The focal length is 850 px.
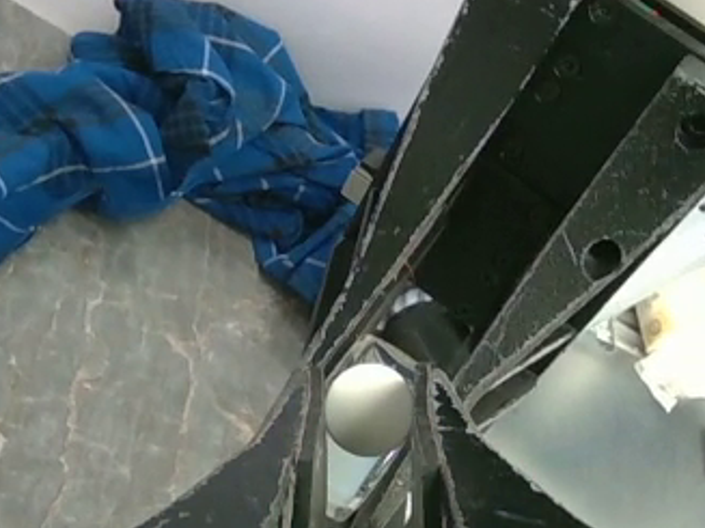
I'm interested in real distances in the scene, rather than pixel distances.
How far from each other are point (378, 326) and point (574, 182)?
5.8cm

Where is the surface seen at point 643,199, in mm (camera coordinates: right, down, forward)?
(61, -14, 175)

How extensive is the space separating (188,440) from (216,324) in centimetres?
10.0

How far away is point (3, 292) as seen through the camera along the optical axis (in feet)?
1.778

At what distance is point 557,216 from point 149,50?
1.619 feet

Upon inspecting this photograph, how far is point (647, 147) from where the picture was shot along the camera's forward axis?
0.173 m

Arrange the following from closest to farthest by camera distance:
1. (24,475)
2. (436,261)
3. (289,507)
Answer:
(289,507) < (436,261) < (24,475)

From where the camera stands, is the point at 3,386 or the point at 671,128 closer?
the point at 671,128

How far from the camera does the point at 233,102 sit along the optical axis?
0.625 m

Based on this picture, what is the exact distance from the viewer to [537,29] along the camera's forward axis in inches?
6.89

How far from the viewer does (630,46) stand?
18.0cm

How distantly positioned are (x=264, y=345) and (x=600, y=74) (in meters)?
0.471

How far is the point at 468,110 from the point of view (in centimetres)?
18.3

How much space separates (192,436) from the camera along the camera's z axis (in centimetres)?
55.1

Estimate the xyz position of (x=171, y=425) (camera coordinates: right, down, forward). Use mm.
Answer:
(-117, 105, 548)

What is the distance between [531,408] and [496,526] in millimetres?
690

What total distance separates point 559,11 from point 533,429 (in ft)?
1.989

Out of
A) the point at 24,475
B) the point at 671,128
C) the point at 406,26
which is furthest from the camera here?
the point at 406,26

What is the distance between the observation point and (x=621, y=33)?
0.179 m

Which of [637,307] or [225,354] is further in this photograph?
[637,307]

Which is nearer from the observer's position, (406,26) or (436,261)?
(436,261)

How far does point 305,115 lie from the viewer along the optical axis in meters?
0.716

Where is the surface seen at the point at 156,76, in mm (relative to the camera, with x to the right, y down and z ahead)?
(-145, -139, 632)
